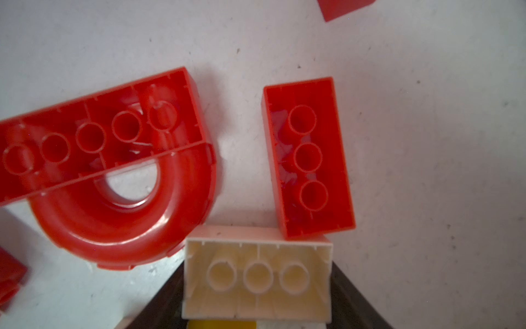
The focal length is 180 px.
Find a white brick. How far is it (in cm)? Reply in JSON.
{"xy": [256, 256], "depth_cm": 7.8}
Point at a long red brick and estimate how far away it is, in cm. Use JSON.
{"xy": [308, 159], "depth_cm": 8.8}
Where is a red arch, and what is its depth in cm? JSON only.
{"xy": [123, 227], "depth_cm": 8.9}
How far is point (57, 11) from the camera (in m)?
0.105
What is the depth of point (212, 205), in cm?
10.3
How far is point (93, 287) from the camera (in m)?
0.102
